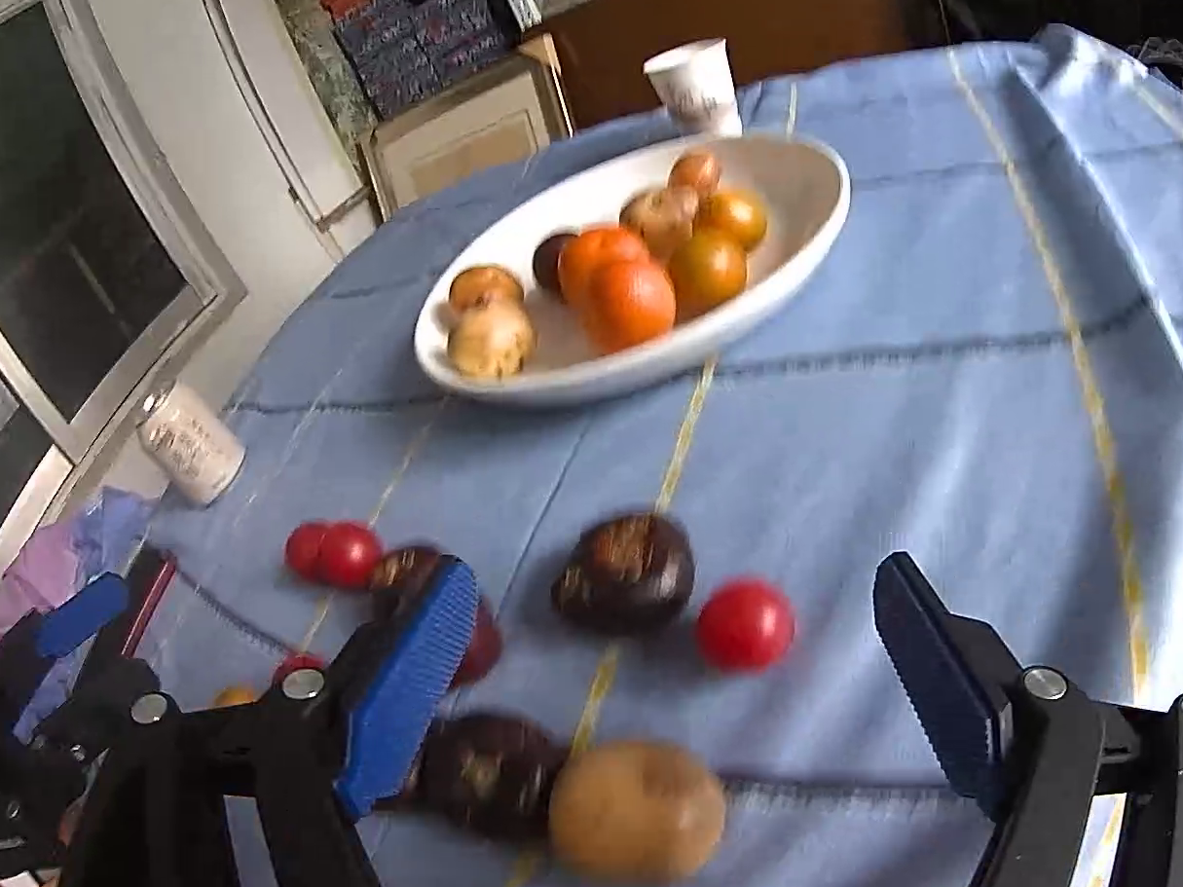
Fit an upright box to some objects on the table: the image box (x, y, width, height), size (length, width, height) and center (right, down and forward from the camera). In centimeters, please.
1. brown round potato: [549, 741, 177, 145], [3.9, 3.4, 2.9], [1.1, 9.4, 12.9] cm
2. red cherry tomato: [696, 578, 99, 94], [2.5, 2.1, 2.1], [4.3, 5.3, 15.6] cm

